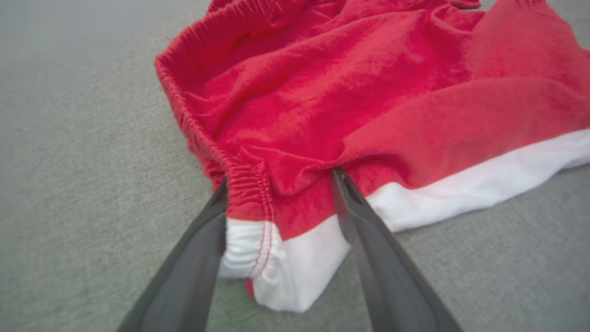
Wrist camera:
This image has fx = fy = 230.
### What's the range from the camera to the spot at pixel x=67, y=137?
Roughly 14.2 centimeters

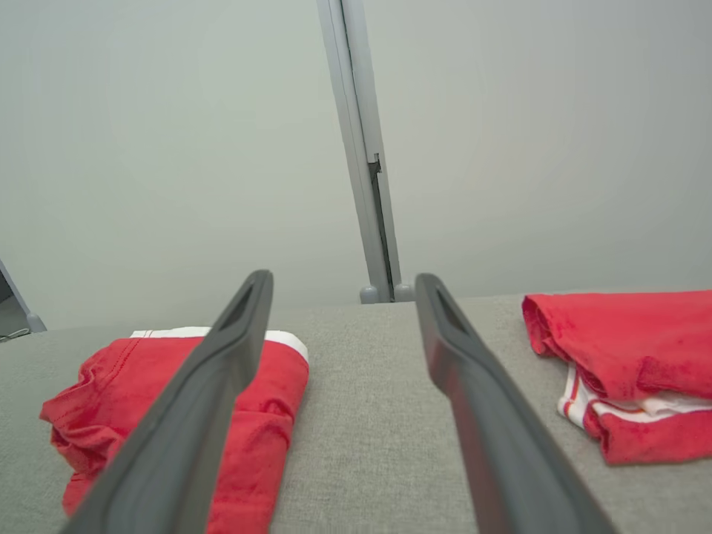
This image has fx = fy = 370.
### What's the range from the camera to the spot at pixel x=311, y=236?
Roughly 71.7 centimeters

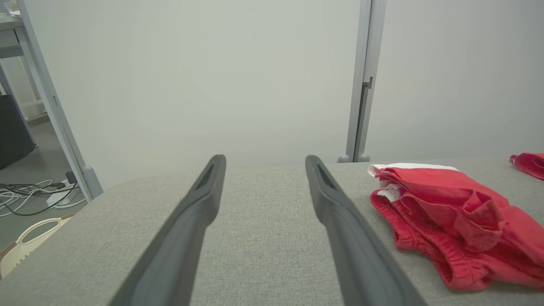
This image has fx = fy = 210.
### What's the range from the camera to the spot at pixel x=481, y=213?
Roughly 16.5 centimeters

